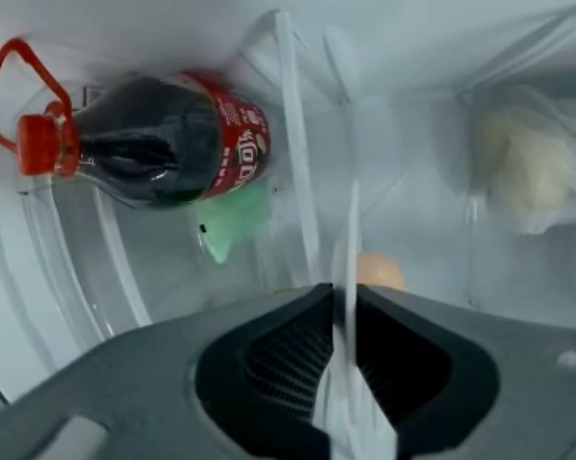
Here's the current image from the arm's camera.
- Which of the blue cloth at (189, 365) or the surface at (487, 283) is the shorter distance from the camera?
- There isn't a blue cloth in this view.
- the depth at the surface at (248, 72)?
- Its depth is about 0.181 m.
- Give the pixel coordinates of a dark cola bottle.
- (152, 152)
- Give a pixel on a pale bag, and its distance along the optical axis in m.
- (540, 158), 0.145 m
